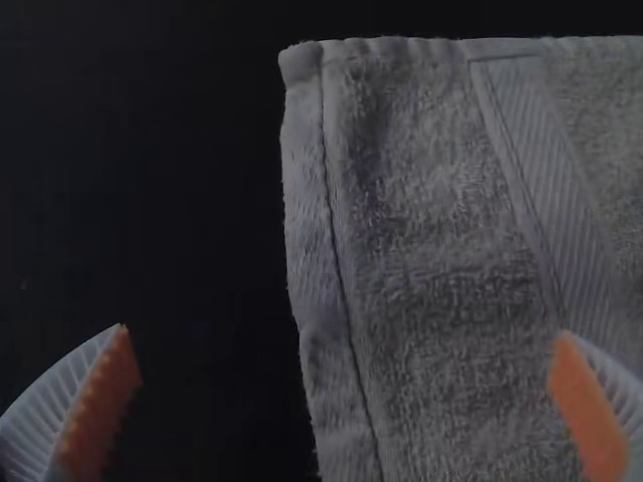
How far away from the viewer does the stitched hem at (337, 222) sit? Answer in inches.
The stitched hem at (337, 222) appears at a camera distance of 5.6in.
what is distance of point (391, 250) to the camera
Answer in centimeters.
The estimated depth of point (391, 250) from the camera is 13.8cm.
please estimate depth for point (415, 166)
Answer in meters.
From the viewpoint of this photo, point (415, 166) is 0.146m away.
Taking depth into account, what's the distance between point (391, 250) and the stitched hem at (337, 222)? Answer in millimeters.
The actual distance between point (391, 250) and the stitched hem at (337, 222) is close to 16mm.
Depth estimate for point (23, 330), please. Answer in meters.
Relative to the camera, point (23, 330) sits at a depth of 0.134m.
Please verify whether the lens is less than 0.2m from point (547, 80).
Yes
